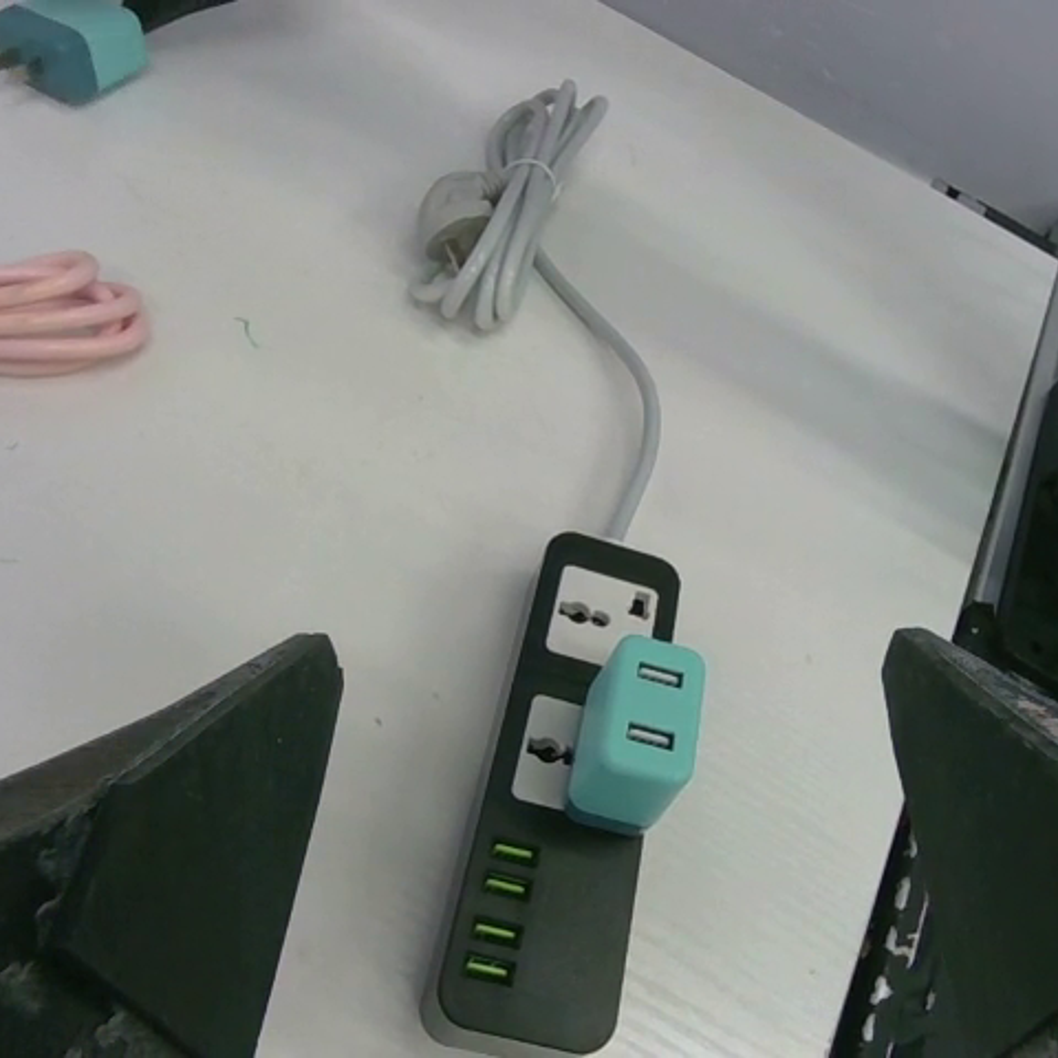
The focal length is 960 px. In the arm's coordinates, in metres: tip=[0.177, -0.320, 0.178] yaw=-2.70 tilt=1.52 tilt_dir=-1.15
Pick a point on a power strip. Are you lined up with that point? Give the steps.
Power strip: at (521, 997)
Going straight down, the gripper lands at: (486, 896)
Offset right in the image ≈ 0.010 m
Offset up in the image ≈ -0.025 m
Image right, in the arm's axes = (cos(yaw), sin(yaw)) = (cos(-2.70), sin(-2.70)) = (-0.904, -0.427)
Image up, in the arm's axes = (-sin(yaw), cos(yaw)) = (0.427, -0.904)
Move = offset right × image right + offset up × image up = 0.010 × (-0.904, -0.427) + (-0.025) × (0.427, -0.904) = (-0.020, 0.018) m
New position = tip + move = (0.177, -0.320) + (-0.020, 0.018) = (0.157, -0.302) m
Length of the move = √((-0.020)² + 0.018²) = 0.027 m
Lined up (within 0.02 m)? 0.027 ≥ 0.02, so no
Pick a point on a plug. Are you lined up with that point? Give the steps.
Plug: at (638, 739)
Going straight down, the gripper lands at: (486, 896)
Offset right in the image ≈ 0.030 m
Offset up in the image ≈ 0.029 m
Image right, in the arm's axes = (cos(yaw), sin(yaw)) = (cos(-2.70), sin(-2.70)) = (-0.904, -0.427)
Image up, in the arm's axes = (-sin(yaw), cos(yaw)) = (0.427, -0.904)
Move = offset right × image right + offset up × image up = 0.030 × (-0.904, -0.427) + 0.029 × (0.427, -0.904) = (-0.015, -0.039) m
New position = tip + move = (0.177, -0.320) + (-0.015, -0.039) = (0.162, -0.359) m
Length of the move = √((-0.015)² + (-0.039)²) = 0.042 m
Lined up (within 0.02 m)? 0.042 ≥ 0.02, so no
